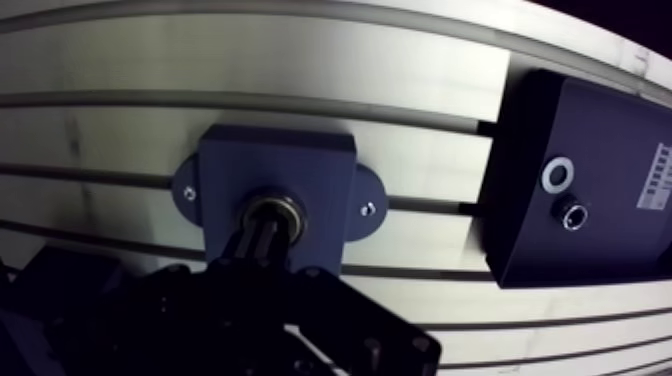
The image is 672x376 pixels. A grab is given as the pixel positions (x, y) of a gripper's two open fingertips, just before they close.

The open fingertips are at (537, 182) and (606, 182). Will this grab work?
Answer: No

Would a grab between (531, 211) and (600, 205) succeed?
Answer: Yes

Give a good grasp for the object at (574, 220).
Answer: [[546, 233], [587, 186]]

